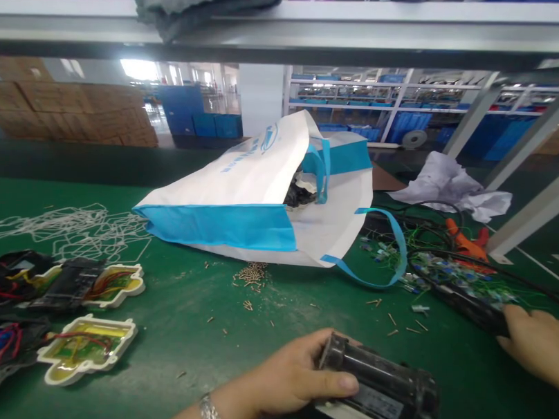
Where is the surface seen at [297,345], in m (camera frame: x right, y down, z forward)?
(0.018, 0.186, 0.231)

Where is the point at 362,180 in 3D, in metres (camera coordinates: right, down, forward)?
(0.207, -0.098, 0.547)

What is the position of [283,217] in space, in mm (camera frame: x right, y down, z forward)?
(5, 13, 285)

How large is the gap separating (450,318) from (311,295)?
21.2 centimetres

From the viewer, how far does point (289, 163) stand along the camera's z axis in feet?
1.086

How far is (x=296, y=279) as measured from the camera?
40.0 centimetres

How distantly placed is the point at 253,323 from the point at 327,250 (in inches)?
7.87

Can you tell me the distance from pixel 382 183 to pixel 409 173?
0.322m

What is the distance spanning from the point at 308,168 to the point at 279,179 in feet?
1.228

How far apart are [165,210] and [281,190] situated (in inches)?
10.88

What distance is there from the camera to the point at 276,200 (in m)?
0.277

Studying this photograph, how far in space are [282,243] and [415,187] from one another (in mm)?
557

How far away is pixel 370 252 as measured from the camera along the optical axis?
18.23 inches

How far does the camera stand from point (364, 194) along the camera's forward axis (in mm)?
537

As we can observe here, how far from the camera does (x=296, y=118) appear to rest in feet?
1.200

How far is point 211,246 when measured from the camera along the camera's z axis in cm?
40.5

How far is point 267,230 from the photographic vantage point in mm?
309

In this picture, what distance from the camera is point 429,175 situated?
2.087ft
